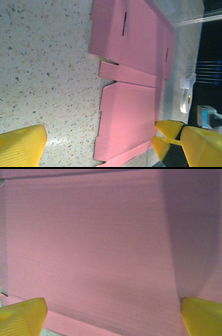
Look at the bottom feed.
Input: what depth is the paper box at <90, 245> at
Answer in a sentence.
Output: The estimated depth of the paper box at <90, 245> from the camera is 4.7 inches.
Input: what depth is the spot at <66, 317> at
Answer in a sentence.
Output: The estimated depth of the spot at <66, 317> from the camera is 5.5 inches.
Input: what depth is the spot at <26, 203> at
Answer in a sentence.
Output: The estimated depth of the spot at <26, 203> from the camera is 5.6 inches.
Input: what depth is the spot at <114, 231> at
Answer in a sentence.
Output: The estimated depth of the spot at <114, 231> from the camera is 4.4 inches.
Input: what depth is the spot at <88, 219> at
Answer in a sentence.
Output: The estimated depth of the spot at <88, 219> from the camera is 4.7 inches.
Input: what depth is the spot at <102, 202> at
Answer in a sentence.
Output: The estimated depth of the spot at <102, 202> from the camera is 4.4 inches.
